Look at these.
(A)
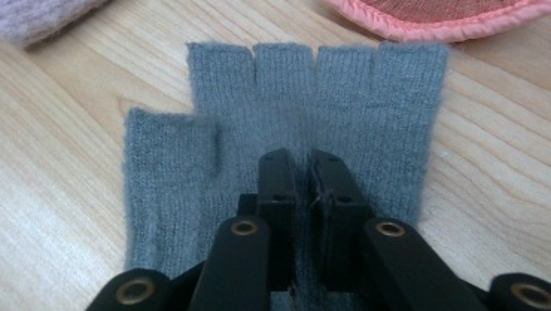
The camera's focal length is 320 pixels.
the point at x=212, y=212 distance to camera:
9.6cm
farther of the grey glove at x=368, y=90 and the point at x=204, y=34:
the point at x=204, y=34
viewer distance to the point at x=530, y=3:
11.8cm
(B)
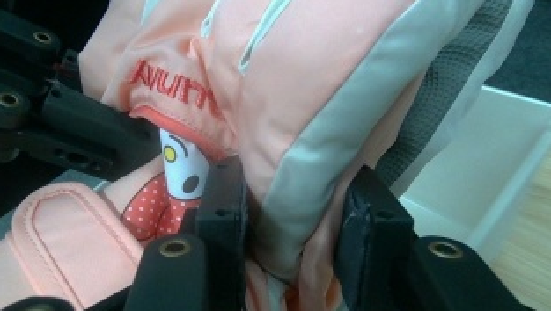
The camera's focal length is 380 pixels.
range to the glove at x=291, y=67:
8.3cm
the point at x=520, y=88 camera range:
127.1cm
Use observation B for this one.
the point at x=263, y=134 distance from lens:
8.7cm
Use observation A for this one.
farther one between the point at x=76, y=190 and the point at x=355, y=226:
the point at x=76, y=190
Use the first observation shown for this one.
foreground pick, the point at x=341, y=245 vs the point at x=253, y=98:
the point at x=341, y=245
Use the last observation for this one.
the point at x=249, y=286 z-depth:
9.1cm
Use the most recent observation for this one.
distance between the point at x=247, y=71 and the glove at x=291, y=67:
1.2cm
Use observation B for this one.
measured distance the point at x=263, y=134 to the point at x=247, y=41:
2.3cm
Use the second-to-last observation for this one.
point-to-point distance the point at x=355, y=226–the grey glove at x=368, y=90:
5.7cm
